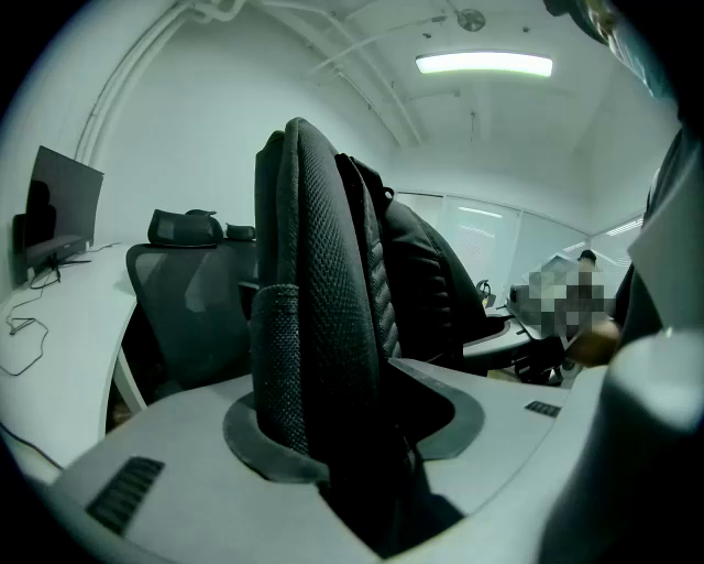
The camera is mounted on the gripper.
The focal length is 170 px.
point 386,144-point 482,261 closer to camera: point 482,261
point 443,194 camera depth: 2.72m
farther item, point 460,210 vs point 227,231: point 460,210
